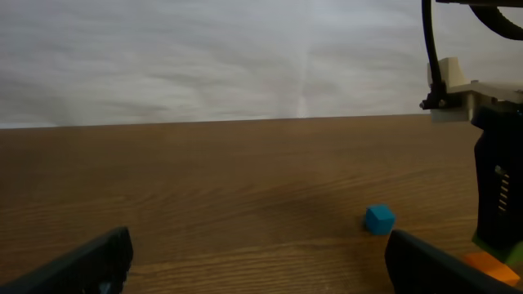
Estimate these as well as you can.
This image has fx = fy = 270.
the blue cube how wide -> 1.5 in
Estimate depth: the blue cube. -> 13.2 in
